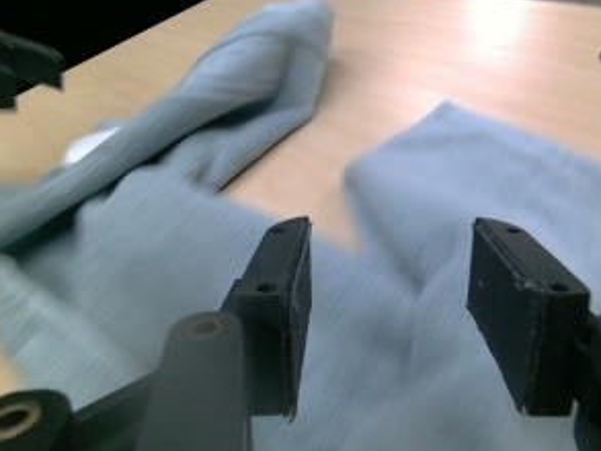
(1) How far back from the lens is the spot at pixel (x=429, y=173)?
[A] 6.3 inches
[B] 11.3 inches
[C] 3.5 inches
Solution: [B]
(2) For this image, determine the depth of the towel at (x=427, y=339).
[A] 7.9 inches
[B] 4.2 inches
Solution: [A]
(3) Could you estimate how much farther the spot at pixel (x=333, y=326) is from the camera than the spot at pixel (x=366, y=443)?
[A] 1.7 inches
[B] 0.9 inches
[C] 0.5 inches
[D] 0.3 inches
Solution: [A]
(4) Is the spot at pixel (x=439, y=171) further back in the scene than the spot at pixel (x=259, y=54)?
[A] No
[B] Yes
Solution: [A]
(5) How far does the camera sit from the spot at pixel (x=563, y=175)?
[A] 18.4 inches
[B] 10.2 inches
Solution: [B]
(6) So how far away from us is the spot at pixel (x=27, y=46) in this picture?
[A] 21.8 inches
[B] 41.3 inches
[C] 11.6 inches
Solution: [C]
